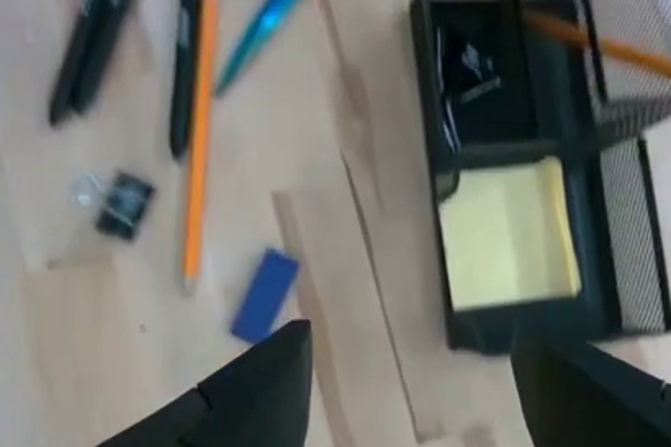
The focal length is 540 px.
1. If the small blue block near [267, 297] and the binder clip were both pushed rightward across the camera's view, which of the small blue block near [267, 297] or the binder clip would be in the lead?
Options: the binder clip | the small blue block
the small blue block
2. Would moving the small blue block near [267, 297] leftward in the camera view bring it horizontally closer to the binder clip?
Options: no | yes
yes
